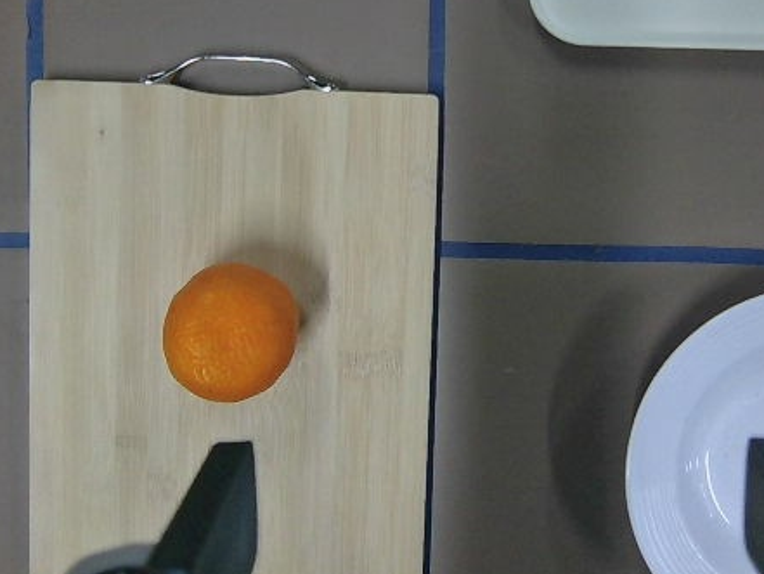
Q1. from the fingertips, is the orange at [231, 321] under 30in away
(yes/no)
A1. yes

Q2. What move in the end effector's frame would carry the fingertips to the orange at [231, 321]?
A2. 4.6in left / 1.9in down / 9.9in forward

